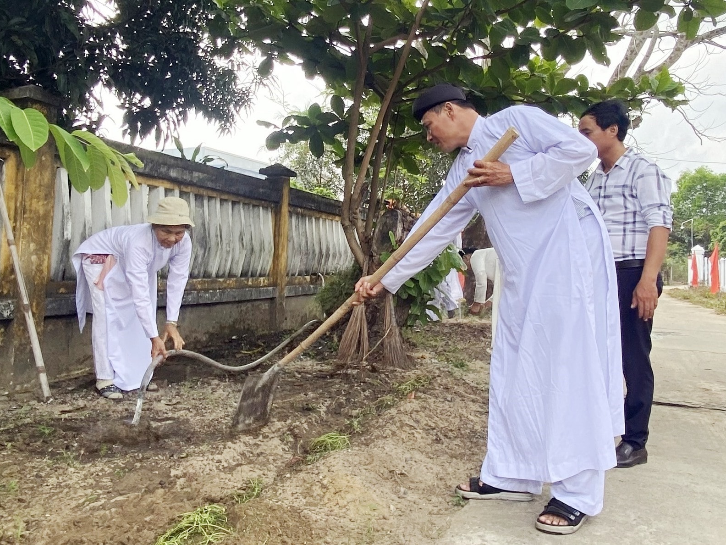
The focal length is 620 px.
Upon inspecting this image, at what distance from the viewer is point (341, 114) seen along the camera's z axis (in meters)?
4.79

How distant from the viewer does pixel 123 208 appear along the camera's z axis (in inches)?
172

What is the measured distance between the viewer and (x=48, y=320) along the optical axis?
3872 millimetres

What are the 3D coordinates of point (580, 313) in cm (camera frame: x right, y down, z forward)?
(80, 15, 228)

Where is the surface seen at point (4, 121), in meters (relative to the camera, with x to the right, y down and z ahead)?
(-0.95, -0.40, 1.64)

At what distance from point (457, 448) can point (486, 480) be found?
0.72m

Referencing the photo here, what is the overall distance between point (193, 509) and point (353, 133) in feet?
9.93

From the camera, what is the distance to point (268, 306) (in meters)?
6.02

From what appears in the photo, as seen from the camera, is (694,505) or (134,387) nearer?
(694,505)

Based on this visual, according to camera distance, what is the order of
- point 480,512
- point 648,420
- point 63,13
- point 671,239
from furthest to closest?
1. point 671,239
2. point 63,13
3. point 648,420
4. point 480,512

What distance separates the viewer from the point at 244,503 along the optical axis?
2.32 meters

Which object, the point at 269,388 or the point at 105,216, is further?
the point at 105,216

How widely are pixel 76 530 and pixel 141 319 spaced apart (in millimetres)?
1756

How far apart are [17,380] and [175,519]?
79.7 inches

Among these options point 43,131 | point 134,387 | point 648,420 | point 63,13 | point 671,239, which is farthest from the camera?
point 671,239

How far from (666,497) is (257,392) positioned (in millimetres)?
1967

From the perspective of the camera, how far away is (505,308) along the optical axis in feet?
8.09

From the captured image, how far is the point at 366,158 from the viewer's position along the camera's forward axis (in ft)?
15.4

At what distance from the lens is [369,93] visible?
530cm

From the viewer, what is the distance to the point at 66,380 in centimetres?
404

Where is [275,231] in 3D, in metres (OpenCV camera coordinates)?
(-0.86, -0.40, 6.06)

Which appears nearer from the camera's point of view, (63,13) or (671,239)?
(63,13)

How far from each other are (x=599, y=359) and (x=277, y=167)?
4319 mm
